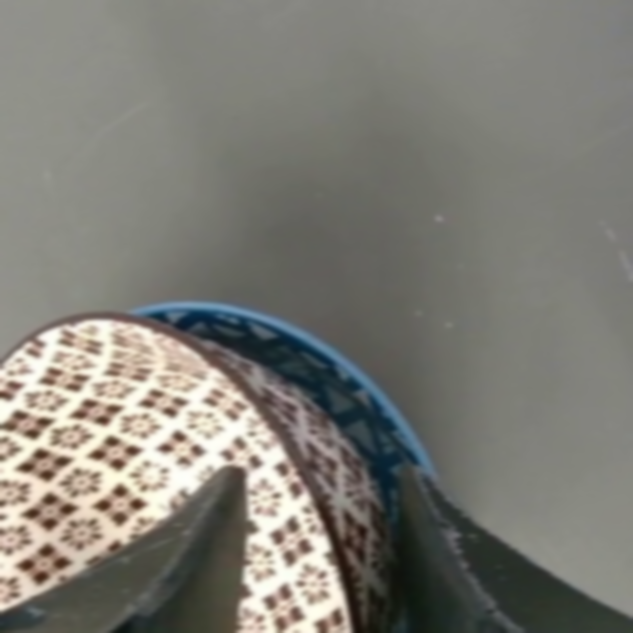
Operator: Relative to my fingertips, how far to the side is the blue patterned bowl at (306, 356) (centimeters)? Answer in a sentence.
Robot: Taken left-right from the claw, the blue patterned bowl at (306, 356) is located 0.3 cm to the left.
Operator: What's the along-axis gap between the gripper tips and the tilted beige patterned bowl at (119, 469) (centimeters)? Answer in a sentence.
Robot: The forward distance from the fingertips along the tool axis to the tilted beige patterned bowl at (119, 469) is 1.6 cm.
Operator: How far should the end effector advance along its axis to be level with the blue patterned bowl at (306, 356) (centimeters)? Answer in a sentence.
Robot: Only counting the approach direction, the blue patterned bowl at (306, 356) is forward of the fingertip plane by 2.3 cm.
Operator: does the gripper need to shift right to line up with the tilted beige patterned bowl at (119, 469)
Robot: No
